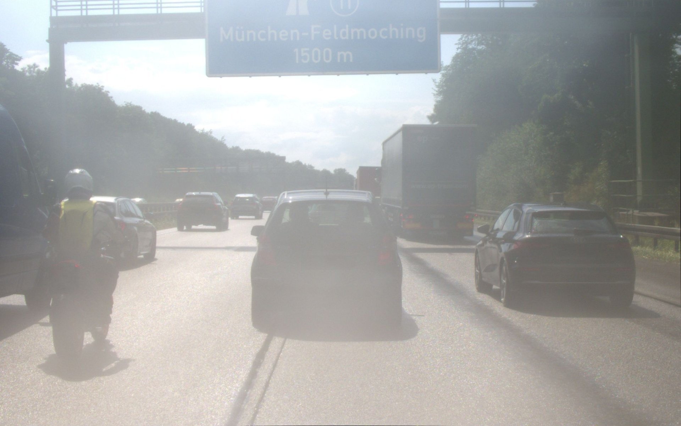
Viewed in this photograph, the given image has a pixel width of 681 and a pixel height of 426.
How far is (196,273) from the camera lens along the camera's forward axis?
76.1ft

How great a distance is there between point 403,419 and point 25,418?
259 centimetres

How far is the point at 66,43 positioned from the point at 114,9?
2140mm

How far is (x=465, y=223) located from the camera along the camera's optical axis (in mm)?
41588

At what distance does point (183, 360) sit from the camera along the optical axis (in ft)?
36.6

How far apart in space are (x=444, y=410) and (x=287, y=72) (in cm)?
3344

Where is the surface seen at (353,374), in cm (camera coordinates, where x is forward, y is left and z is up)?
(1040, -13, -141)

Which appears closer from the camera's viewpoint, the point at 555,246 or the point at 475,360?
the point at 475,360

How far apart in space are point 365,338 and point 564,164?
194ft

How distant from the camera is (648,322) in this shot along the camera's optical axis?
49.9ft

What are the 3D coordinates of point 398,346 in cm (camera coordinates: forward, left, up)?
(1232, -62, -139)

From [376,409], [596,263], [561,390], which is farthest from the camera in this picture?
[596,263]

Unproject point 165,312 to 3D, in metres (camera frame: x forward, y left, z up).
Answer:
(15.64, 2.22, -1.32)

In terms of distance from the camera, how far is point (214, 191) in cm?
5061

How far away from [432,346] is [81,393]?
13.4ft

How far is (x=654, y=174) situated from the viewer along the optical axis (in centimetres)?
4157

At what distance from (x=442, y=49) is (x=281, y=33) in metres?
5.53

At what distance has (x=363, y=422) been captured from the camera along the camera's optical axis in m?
8.13

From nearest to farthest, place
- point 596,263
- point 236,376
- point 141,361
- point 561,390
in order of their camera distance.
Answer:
point 561,390 → point 236,376 → point 141,361 → point 596,263

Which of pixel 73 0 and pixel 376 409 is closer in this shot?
pixel 376 409

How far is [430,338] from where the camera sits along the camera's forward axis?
13132 millimetres

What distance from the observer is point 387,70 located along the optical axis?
41.4 metres

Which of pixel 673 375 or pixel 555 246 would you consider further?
pixel 555 246
